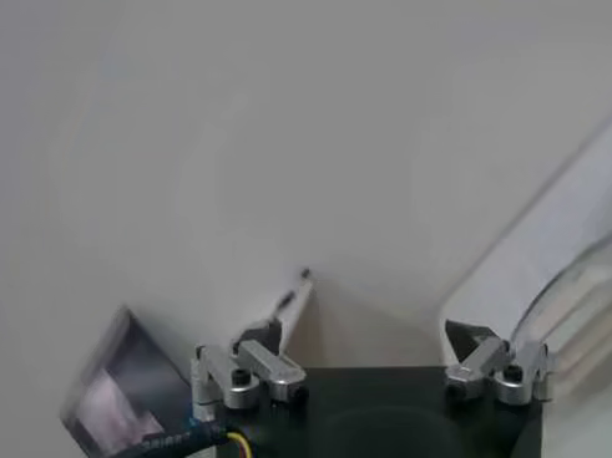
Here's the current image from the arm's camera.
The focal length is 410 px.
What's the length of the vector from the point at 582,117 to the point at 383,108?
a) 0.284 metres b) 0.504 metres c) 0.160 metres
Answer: a
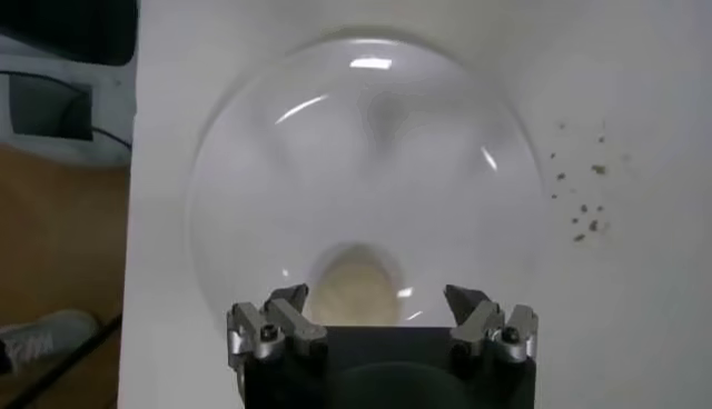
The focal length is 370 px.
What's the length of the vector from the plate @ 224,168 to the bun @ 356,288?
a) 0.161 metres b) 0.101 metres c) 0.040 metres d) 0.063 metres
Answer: a
